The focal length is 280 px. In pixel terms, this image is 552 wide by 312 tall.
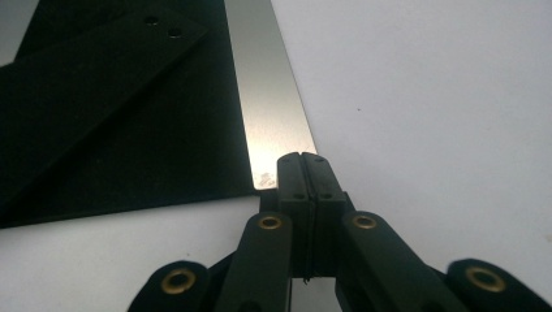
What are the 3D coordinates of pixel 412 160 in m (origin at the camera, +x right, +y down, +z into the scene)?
(0.063, 0.002, 0.129)

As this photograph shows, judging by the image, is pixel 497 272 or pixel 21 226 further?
pixel 21 226

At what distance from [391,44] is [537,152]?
0.311 feet

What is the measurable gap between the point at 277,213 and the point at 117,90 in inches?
3.18

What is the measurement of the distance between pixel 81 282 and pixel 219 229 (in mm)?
47

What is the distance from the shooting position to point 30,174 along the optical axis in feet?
0.276

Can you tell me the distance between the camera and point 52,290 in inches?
3.51

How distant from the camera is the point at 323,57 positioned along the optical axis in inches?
6.32

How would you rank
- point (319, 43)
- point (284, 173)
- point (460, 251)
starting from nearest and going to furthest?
point (284, 173) → point (460, 251) → point (319, 43)

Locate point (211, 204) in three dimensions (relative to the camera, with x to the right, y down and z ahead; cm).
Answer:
(-2.0, 1.6, 9.0)

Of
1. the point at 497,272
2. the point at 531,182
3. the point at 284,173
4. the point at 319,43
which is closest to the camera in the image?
the point at 497,272

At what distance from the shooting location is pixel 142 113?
106 mm

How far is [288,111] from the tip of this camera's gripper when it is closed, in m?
0.027

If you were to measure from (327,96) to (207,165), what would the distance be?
0.077 metres

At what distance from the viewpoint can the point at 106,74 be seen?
11.3cm

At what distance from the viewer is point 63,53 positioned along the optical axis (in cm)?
11.8

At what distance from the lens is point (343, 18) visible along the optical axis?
0.183m

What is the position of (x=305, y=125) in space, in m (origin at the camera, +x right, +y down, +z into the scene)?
(0.012, -0.013, 0.119)

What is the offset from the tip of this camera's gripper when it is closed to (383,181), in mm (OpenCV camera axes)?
(38, 5, 10)

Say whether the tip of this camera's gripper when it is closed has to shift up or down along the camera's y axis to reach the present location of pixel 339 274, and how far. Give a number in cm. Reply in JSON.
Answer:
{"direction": "down", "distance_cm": 2.4}

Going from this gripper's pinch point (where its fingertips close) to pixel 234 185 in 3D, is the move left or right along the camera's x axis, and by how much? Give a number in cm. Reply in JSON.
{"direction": "left", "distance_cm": 2.2}

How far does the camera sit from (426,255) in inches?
4.21

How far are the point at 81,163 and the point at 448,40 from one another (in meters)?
0.211

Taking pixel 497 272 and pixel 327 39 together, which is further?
pixel 327 39

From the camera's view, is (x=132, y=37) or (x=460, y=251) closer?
(x=460, y=251)

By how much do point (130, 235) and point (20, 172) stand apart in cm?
3.8

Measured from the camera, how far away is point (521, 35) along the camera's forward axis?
0.630ft
